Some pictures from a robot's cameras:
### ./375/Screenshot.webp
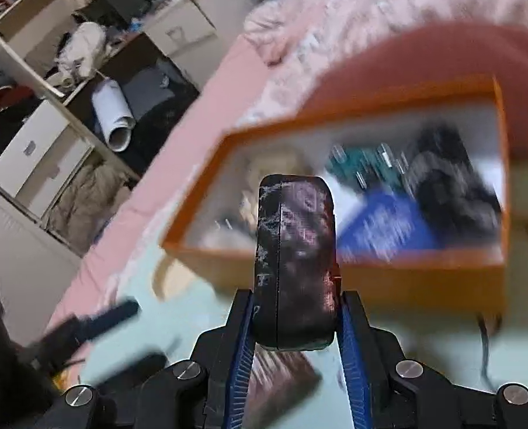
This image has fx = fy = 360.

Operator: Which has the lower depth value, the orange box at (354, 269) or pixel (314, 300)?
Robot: Pixel (314, 300) sits closer.
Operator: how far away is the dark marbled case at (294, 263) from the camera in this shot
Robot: The camera is 11.6cm from the dark marbled case at (294, 263).
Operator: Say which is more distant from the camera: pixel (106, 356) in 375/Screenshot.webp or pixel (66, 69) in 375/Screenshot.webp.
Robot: Pixel (66, 69) in 375/Screenshot.webp is the more distant one.
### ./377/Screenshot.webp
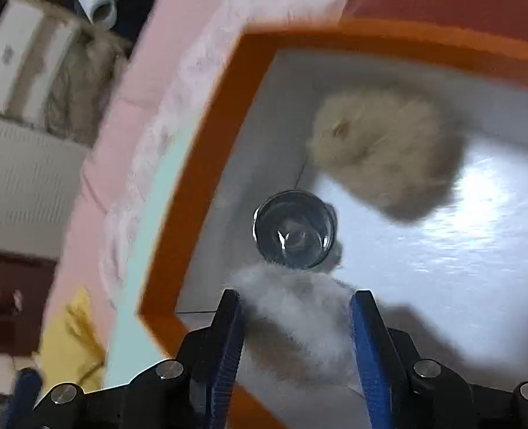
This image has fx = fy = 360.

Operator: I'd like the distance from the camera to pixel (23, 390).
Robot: Roughly 17.1cm from the viewpoint.
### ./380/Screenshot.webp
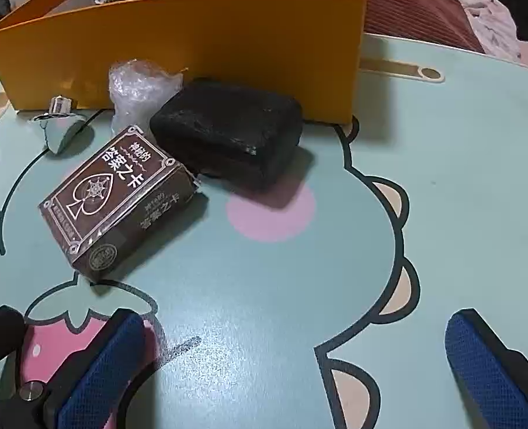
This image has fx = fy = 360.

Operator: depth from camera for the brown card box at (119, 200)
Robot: Depth: 12.4cm.
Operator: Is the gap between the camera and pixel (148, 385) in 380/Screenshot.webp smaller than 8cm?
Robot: no
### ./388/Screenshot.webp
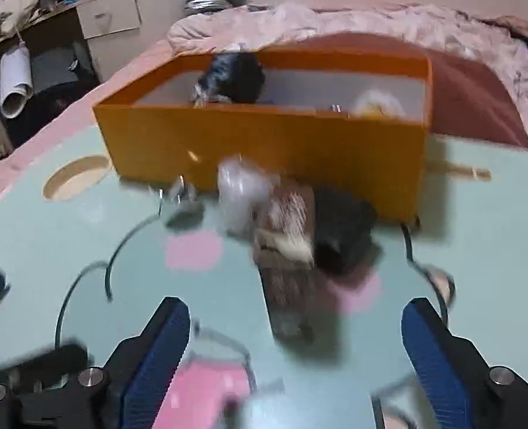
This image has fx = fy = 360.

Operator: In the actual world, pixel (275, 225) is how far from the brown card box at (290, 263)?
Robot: Estimated: 1.6cm.
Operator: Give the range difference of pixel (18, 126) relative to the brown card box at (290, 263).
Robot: About 131.5cm further away.
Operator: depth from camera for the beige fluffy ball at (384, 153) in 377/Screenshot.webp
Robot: 11.3cm from the camera.
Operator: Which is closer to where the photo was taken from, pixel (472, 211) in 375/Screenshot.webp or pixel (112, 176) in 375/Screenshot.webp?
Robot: Pixel (472, 211) in 375/Screenshot.webp is nearer the lens.
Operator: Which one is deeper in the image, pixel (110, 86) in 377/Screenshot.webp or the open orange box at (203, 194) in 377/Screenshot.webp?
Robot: Pixel (110, 86) in 377/Screenshot.webp.
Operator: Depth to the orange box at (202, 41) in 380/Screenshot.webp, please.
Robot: 14.5cm.
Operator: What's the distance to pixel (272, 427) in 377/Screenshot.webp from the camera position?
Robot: Close to 10.9cm.
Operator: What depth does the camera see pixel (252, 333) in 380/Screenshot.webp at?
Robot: 11.4cm.
